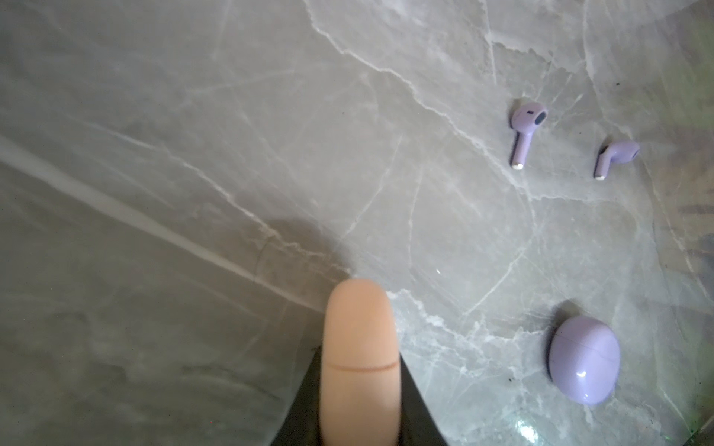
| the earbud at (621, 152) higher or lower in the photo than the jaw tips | higher |
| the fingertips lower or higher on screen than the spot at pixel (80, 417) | higher |
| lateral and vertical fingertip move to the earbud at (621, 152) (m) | 0.185 to the right; 0.049 up |
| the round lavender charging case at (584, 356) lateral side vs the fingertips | right |
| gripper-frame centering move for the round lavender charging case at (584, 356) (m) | 0.134 to the right; 0.045 down |
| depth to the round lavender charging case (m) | 0.147 |
